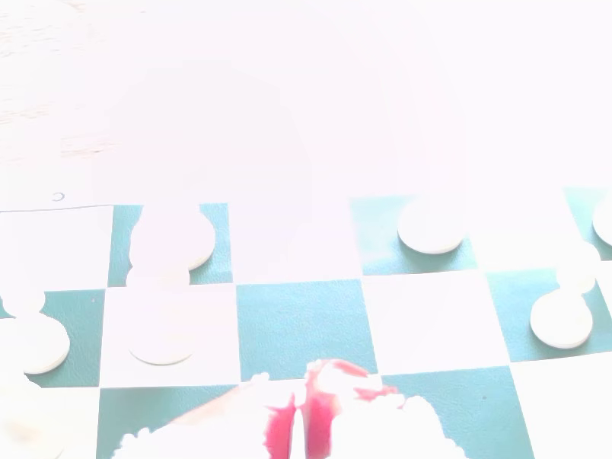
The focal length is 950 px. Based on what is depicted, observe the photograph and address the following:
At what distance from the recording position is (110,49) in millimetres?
372

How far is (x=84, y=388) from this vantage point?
24.3 centimetres

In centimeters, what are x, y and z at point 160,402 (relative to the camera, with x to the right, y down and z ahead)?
(-3.7, 4.5, 24.0)

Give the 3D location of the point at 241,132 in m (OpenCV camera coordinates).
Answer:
(-0.023, -0.034, 0.331)

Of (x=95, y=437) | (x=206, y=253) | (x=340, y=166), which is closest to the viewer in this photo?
(x=95, y=437)

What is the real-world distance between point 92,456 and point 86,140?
0.14 m

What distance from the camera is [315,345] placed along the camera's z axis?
25.8 centimetres

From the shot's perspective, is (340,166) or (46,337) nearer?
(46,337)

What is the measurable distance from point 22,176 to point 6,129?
0.03m

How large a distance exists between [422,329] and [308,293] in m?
0.04

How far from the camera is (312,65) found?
0.37 meters

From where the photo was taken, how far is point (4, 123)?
1.087ft

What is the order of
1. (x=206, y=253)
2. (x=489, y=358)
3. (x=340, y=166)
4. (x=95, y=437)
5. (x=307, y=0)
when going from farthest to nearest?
(x=307, y=0), (x=340, y=166), (x=206, y=253), (x=489, y=358), (x=95, y=437)

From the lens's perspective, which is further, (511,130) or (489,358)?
(511,130)

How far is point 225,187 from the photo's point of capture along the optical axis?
308 mm

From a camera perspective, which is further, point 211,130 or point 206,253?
point 211,130

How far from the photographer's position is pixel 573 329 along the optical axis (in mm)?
259

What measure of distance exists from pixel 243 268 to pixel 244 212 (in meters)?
0.03

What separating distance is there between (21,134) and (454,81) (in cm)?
16.6

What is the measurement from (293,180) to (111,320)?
83 millimetres

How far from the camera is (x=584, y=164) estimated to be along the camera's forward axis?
0.32 m

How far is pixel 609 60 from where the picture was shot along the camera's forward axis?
38.0 centimetres

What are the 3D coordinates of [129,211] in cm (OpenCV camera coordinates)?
(-5.6, -0.6, 29.7)
